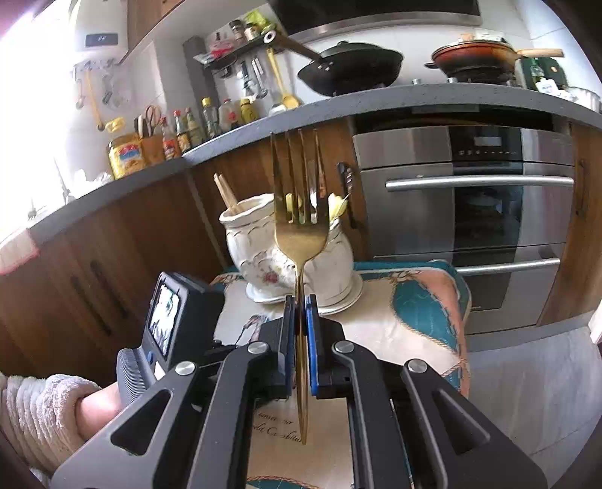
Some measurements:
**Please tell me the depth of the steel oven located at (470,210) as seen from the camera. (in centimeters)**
39.6 cm

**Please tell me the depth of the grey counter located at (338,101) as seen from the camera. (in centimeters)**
36.9 cm

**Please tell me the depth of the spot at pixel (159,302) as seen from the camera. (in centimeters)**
15.7 cm

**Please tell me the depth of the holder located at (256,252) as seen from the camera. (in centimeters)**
28.9 cm

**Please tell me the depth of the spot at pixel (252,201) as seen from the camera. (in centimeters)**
33.6 cm

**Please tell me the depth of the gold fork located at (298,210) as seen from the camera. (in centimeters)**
13.6 cm

